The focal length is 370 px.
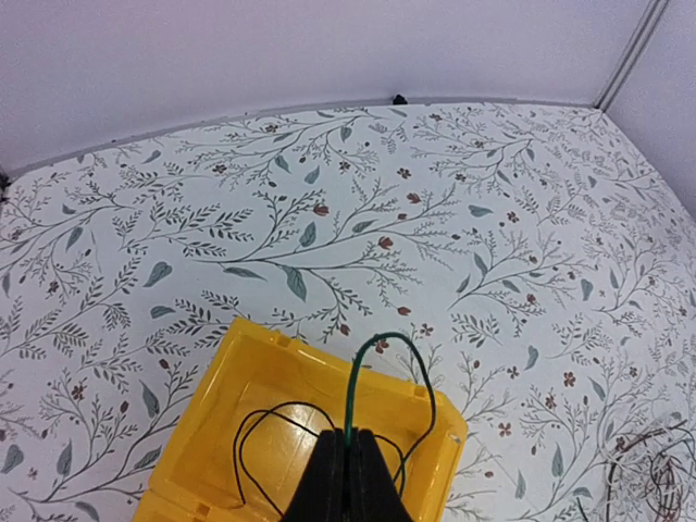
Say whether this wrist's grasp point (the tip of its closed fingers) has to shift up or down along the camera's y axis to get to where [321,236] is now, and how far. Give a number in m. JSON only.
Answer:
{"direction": "up", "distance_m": 0.071}

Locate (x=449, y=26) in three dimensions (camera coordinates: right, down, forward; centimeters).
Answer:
(15.3, -33.3, 45.4)

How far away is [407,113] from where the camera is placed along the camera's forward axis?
1.638 feet

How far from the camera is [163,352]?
27.5cm

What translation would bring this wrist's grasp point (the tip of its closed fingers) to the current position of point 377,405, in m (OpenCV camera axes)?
(0.022, 0.049, 0.142)

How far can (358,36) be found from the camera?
433 mm

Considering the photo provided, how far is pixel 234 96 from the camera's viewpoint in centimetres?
44.9

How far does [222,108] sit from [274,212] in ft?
0.665

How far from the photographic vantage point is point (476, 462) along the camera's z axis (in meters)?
0.257

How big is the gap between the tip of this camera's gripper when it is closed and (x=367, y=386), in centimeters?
12.3

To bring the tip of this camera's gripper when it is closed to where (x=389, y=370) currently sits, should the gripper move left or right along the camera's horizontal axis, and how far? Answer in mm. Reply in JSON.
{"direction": "right", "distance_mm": 37}

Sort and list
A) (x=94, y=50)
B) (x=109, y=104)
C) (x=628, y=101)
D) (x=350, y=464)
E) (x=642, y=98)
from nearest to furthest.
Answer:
(x=350, y=464) < (x=94, y=50) < (x=109, y=104) < (x=642, y=98) < (x=628, y=101)

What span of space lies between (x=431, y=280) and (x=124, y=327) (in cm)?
28.6

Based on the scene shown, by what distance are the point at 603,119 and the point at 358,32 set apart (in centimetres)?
58.7

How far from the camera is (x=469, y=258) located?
1.214ft

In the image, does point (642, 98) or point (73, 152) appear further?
point (642, 98)

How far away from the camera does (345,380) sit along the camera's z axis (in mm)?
218

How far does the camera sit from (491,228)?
1.306ft

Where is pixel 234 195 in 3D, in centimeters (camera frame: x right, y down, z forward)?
(-11.6, -6.4, 37.5)

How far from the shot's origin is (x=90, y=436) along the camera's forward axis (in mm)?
224

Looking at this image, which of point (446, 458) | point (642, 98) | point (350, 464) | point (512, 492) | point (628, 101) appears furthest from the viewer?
point (628, 101)

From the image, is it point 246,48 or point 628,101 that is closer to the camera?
point 246,48

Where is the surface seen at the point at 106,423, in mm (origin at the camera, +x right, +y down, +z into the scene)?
(-190, 134, 233)

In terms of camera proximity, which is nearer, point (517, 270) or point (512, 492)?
point (512, 492)

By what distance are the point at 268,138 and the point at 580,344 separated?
16.79 inches

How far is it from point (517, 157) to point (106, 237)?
0.534 m

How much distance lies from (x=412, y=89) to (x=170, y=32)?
0.365 m
